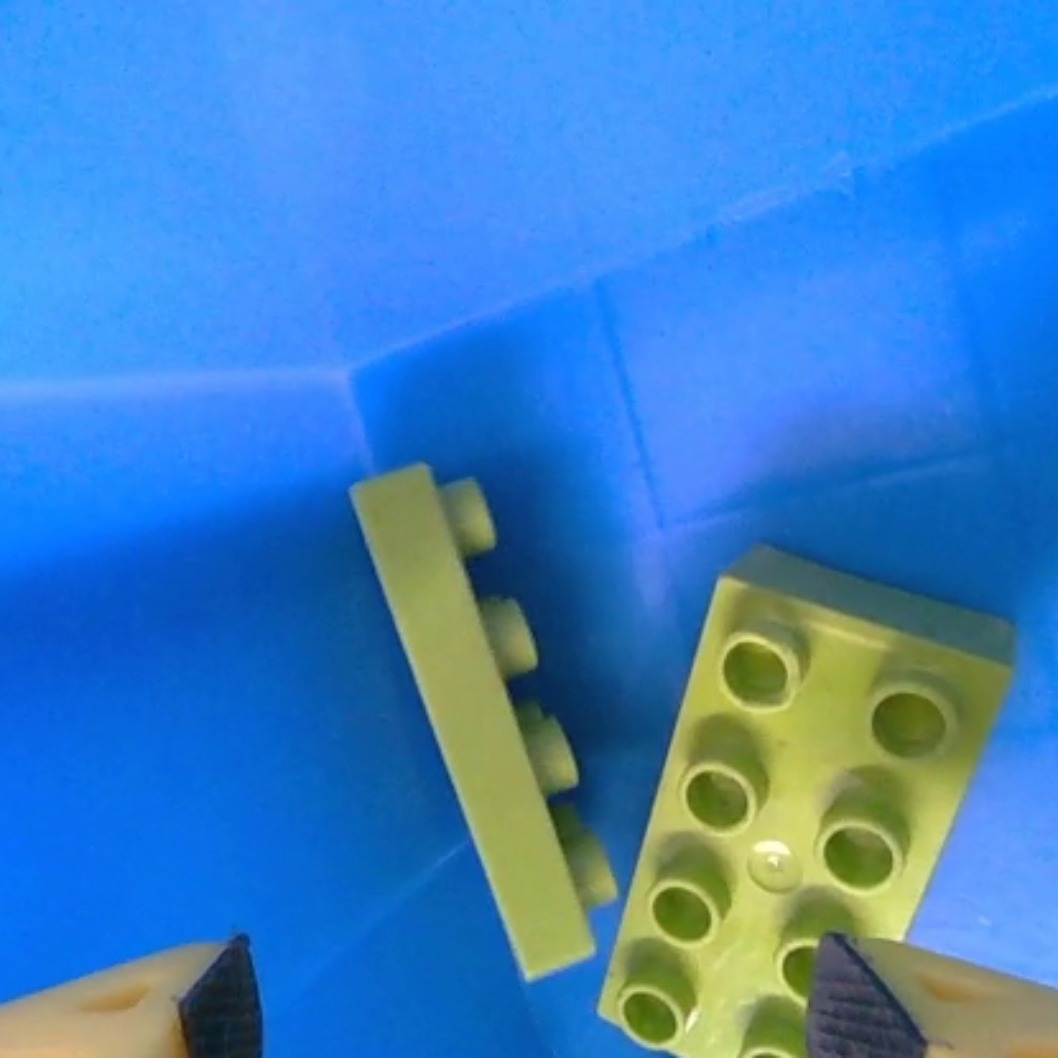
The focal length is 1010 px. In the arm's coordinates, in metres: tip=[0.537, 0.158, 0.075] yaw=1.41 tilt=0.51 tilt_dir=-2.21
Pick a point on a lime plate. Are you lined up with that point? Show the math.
Lime plate: at (480, 715)
Spot straight below the gripper: (655, 841)
Error right in the picture ≈ -0.020 m
Error up in the picture ≈ 0.016 m
Picture right, in the arm's axes = (cos(yaw), sin(yaw)) = (cos(1.41), sin(1.41)) = (0.160, 0.987)
Picture up, in the arm's axes = (-sin(yaw), cos(yaw)) = (-0.987, 0.160)
Move = error right × picture right + error up × picture up = -0.020 × (0.160, 0.987) + 0.016 × (-0.987, 0.160) = (-0.019, -0.017) m
New position = tip + move = (0.537, 0.158) + (-0.019, -0.017) = (0.518, 0.141) m
Distance to move = √((-0.019)² + (-0.017)²) = 0.025 m
Lined up (within 0.02 m)? 0.025 ≥ 0.02, so no
